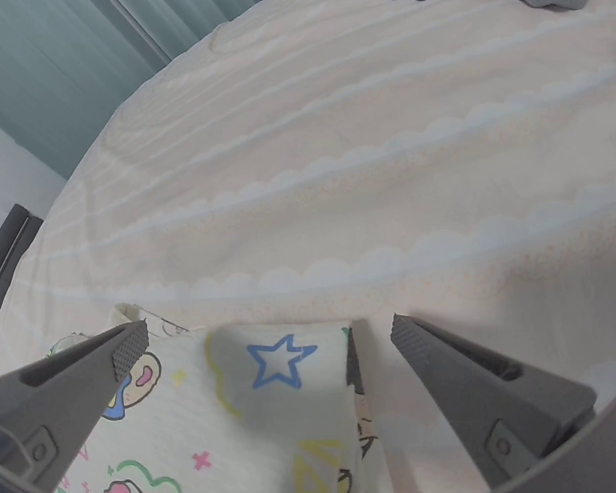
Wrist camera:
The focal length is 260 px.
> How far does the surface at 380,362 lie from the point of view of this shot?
4.5 in
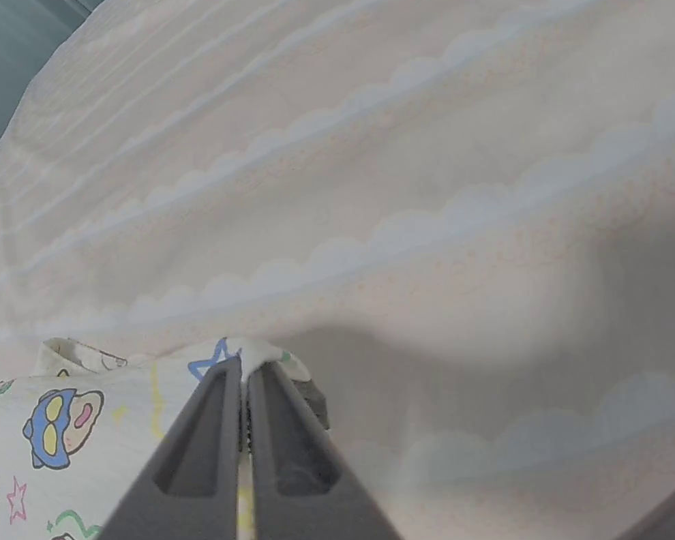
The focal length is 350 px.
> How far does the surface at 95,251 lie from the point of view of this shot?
8.8 in
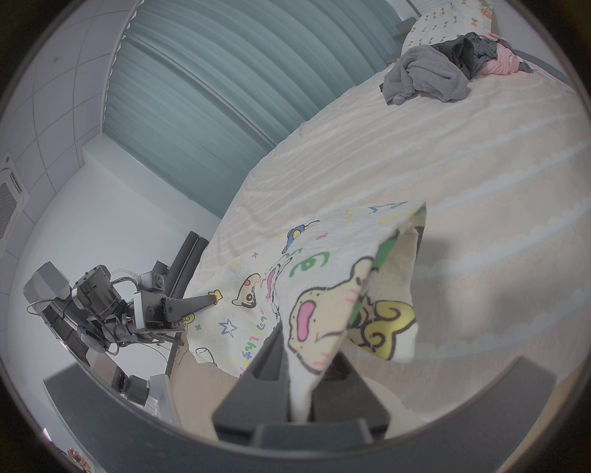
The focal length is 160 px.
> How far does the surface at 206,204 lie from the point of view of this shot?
91.9 in
